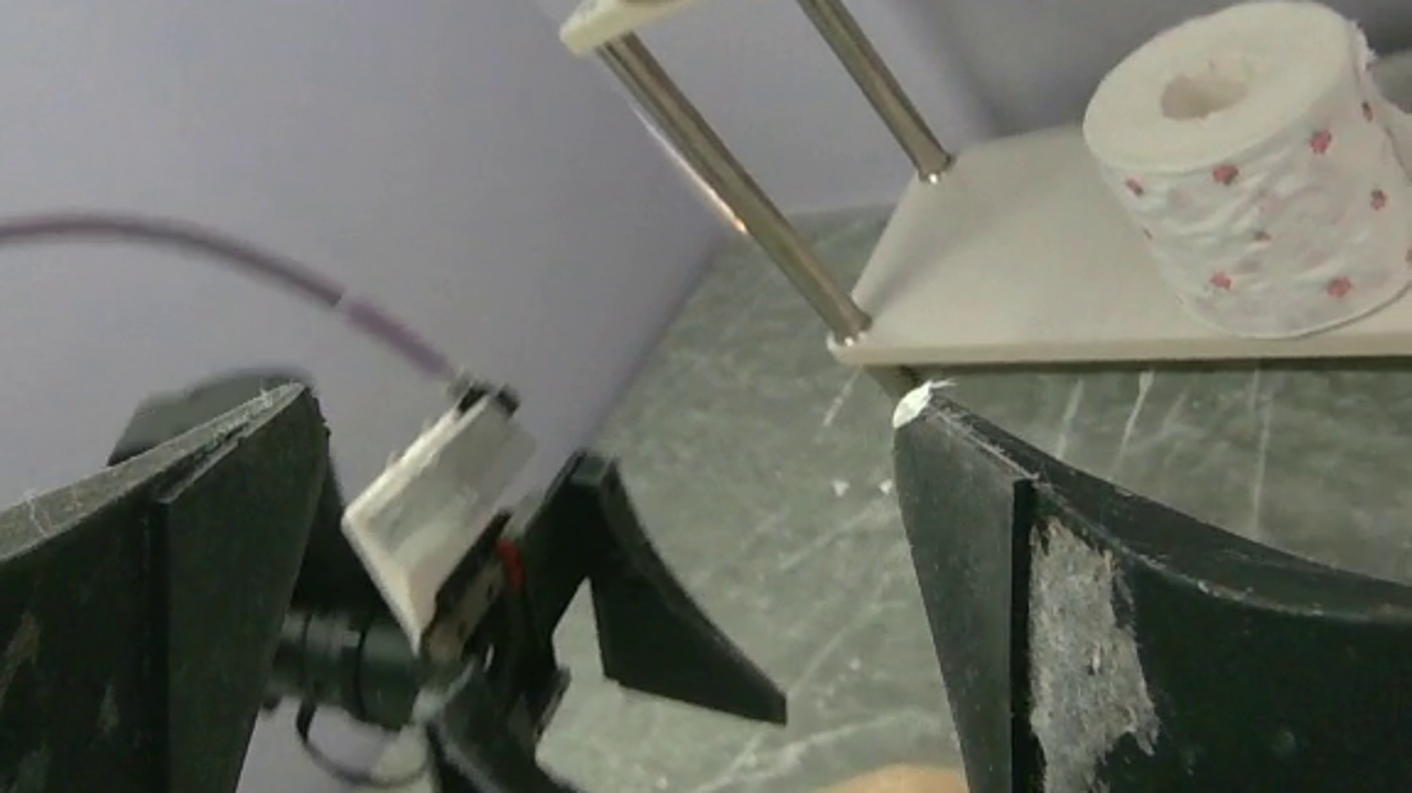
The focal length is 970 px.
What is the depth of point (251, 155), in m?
0.785
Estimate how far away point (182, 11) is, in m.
0.760
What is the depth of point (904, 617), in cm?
55.9
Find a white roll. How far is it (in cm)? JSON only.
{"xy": [1246, 133], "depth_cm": 38.9}
